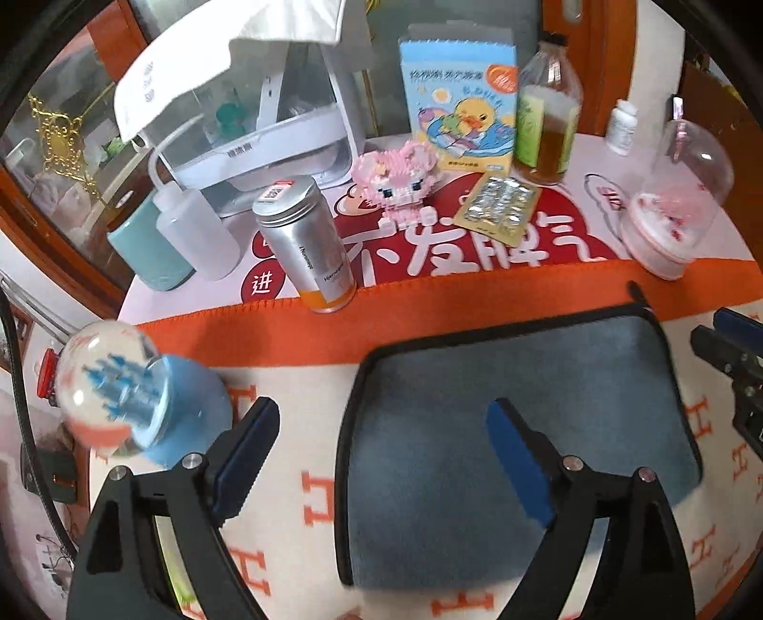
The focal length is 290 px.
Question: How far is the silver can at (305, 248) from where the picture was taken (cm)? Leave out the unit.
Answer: 20

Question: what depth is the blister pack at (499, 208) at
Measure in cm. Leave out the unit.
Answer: 28

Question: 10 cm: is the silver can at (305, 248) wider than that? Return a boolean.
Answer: false

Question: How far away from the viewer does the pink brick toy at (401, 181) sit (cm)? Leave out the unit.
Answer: 25

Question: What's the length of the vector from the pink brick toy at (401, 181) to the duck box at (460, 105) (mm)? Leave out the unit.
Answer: 129

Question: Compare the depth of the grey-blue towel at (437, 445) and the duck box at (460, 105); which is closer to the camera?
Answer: grey-blue towel

